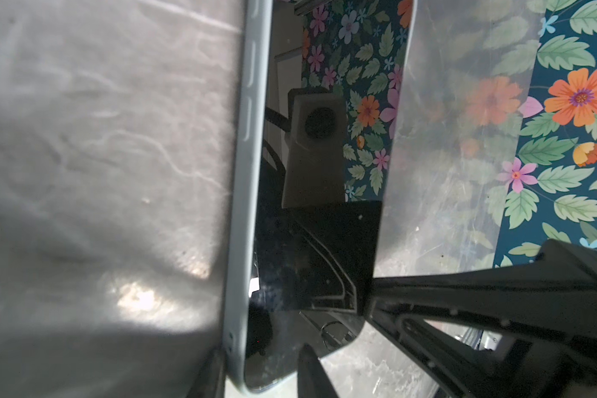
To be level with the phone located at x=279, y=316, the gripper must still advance 1 cm.
